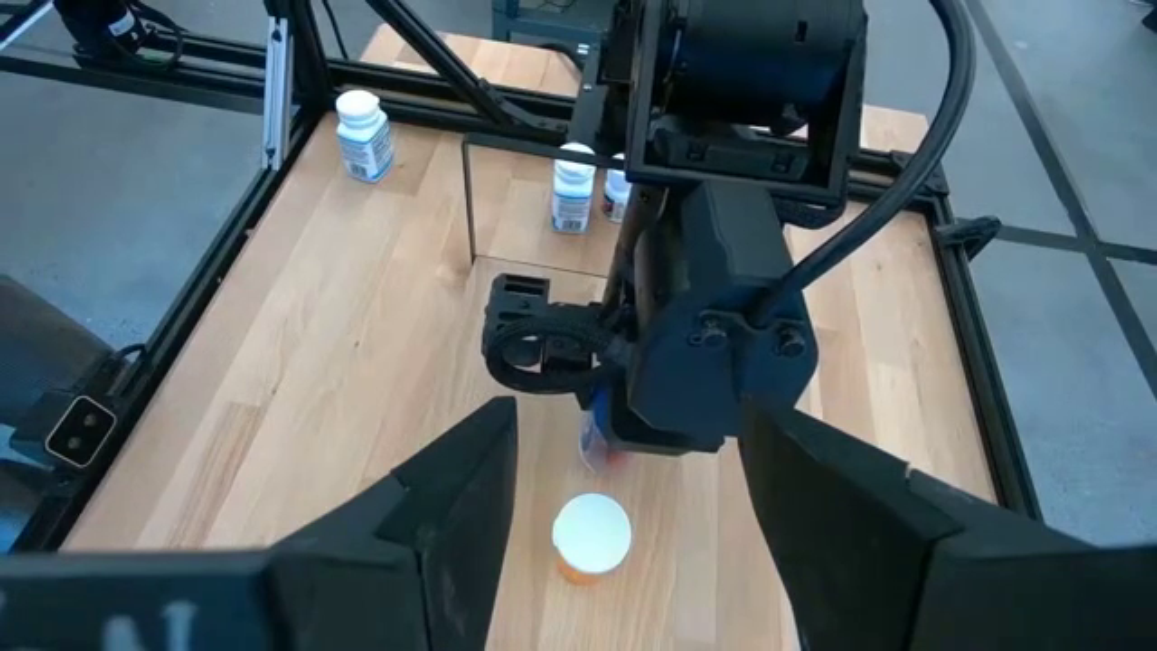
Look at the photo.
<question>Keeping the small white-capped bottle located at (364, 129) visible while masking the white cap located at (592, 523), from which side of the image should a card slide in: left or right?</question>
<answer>right</answer>
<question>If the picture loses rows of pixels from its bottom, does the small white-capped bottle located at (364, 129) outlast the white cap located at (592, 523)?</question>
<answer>yes</answer>
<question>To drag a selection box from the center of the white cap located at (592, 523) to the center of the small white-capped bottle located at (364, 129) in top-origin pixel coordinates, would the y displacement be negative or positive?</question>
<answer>negative</answer>
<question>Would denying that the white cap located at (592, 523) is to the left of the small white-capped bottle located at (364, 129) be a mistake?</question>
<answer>no</answer>
